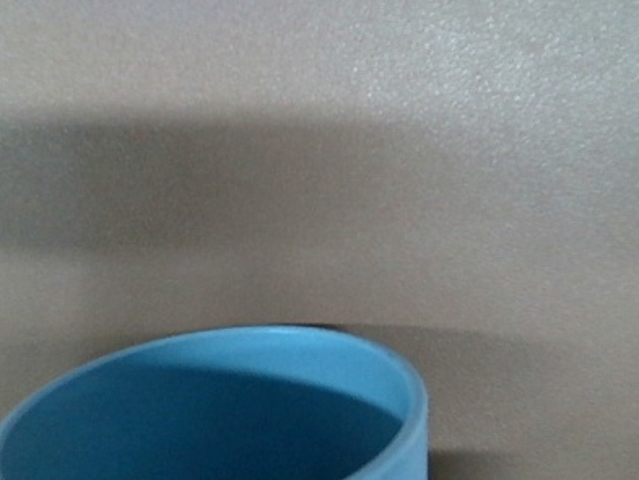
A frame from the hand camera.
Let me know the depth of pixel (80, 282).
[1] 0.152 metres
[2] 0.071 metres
1

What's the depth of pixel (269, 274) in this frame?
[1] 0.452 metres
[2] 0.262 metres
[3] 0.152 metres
3

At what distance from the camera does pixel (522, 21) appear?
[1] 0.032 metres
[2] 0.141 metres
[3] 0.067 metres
2

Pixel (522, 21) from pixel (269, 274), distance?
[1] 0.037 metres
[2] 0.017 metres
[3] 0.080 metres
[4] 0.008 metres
3

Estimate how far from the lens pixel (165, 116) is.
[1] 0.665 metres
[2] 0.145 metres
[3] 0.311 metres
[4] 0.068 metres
2

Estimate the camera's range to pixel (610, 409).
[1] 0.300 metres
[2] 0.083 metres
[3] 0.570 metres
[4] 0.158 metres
4

